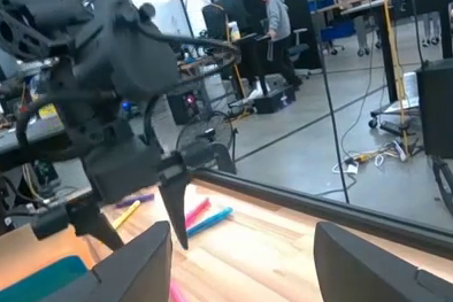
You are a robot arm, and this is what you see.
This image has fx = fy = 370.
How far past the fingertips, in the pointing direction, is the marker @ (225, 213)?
Counting only the direction the gripper points, the marker @ (225, 213) is ahead of the jaw tips by 40.0 cm.
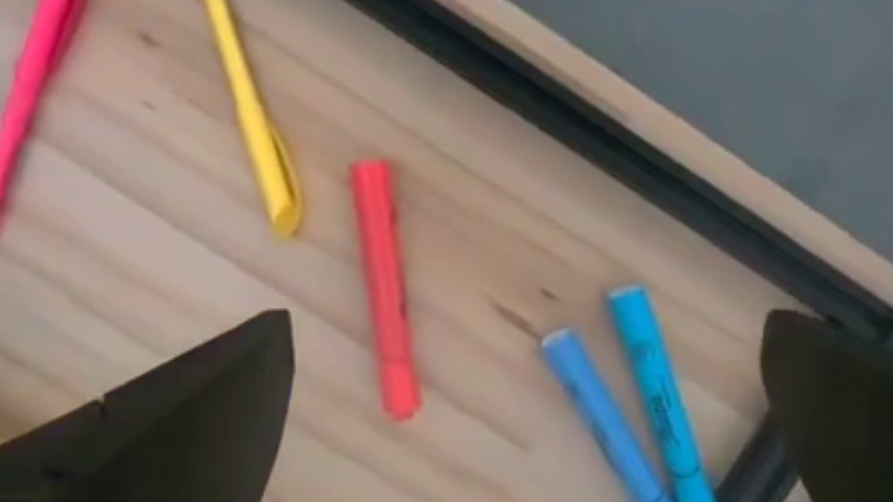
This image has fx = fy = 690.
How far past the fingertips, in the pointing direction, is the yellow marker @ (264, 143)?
Counting only the direction the gripper points, the yellow marker @ (264, 143) is ahead of the jaw tips by 21.1 cm.
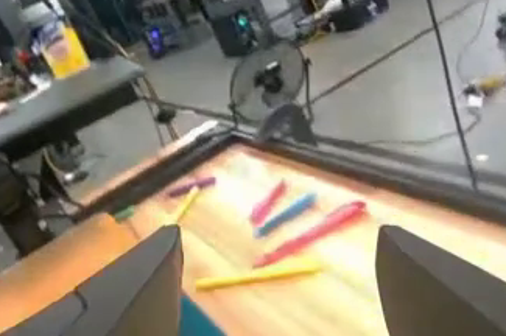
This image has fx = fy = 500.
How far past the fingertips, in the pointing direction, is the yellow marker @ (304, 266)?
Counting only the direction the gripper points, the yellow marker @ (304, 266) is ahead of the jaw tips by 33.4 cm.
